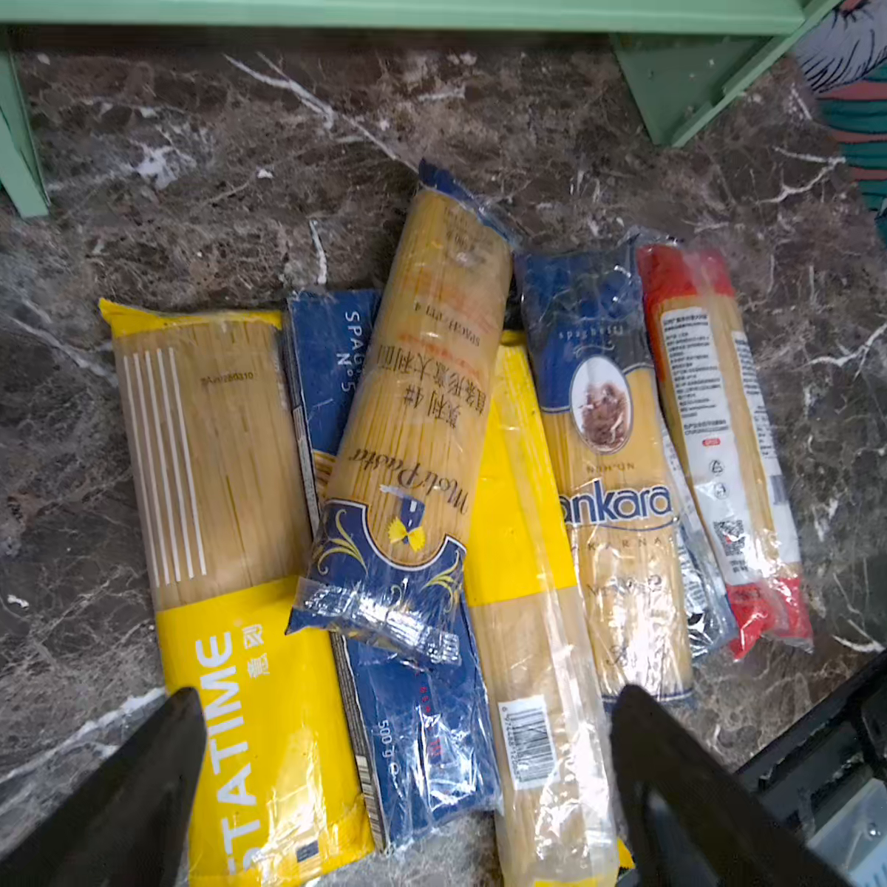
> Which thirds line would the red-ended pasta packet seen at [712, 398] have to cross the centre of the frame to reach: right or left?
[1] right
[2] left
[2] left
> If I nudge the red-ended pasta packet seen at [712, 398] closer to the blue packet seen at [421, 731], which way does it travel in the photo, right or left?
[1] right
[2] left
[2] left
> To crop the red-ended pasta packet seen at [712, 398] out of the photo while keeping the blue packet seen at [421, 731], which edge should you trim from: top or bottom?
[1] top
[2] bottom
[1] top
